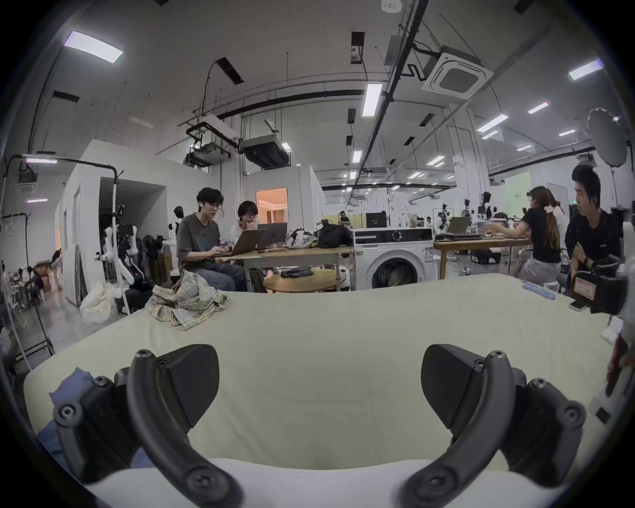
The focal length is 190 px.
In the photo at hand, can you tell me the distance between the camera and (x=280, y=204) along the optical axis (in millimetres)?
6324

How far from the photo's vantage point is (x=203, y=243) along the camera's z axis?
1.396 meters

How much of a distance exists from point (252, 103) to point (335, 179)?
15.330ft

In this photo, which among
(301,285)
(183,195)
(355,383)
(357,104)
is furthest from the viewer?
(357,104)

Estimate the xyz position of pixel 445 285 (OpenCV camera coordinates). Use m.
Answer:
(0.626, 0.152, 0.778)

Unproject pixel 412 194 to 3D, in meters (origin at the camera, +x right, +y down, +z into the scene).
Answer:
(4.055, -2.567, 7.176)

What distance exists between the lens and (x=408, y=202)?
7.167 m

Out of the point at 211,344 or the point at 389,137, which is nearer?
the point at 211,344

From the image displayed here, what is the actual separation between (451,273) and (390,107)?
5690 millimetres

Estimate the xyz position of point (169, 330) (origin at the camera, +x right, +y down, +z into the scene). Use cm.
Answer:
(-49.3, 25.3, 46.9)

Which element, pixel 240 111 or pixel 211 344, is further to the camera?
pixel 240 111

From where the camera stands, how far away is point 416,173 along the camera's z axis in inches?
279.06

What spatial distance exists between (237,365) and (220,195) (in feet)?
4.778

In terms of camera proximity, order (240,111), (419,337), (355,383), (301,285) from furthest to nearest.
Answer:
(240,111) > (301,285) > (419,337) > (355,383)

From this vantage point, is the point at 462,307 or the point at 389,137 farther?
the point at 389,137

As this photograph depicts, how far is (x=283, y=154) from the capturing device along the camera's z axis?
5217 mm

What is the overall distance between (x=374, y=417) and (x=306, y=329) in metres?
0.350

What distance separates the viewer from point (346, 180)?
775.6 centimetres

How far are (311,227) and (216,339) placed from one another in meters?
5.708

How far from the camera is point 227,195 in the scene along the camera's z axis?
208.69 inches

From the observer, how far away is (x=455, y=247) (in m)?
1.116

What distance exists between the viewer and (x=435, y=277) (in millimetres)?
1189

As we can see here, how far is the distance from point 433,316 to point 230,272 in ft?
4.569
